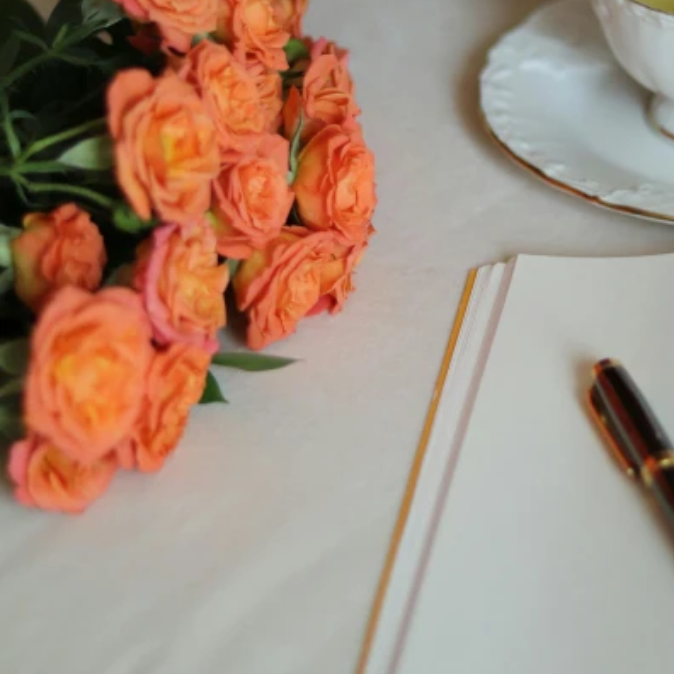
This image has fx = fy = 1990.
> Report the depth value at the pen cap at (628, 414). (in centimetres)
58.9 cm
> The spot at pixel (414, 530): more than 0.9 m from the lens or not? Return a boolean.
false
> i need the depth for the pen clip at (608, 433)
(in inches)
23.4 in
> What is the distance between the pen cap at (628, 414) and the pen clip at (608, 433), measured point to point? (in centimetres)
1.0 cm
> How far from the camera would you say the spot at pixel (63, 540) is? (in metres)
0.579 m
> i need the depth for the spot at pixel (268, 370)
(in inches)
24.7 in
